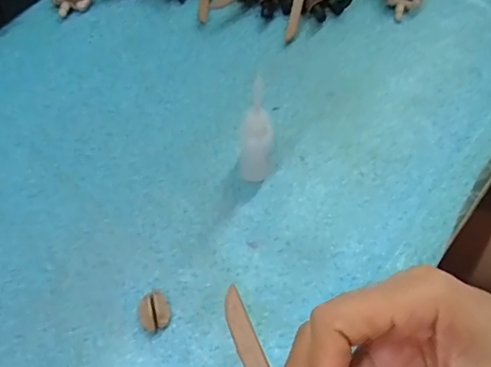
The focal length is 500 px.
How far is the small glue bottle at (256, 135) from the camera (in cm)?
33.5
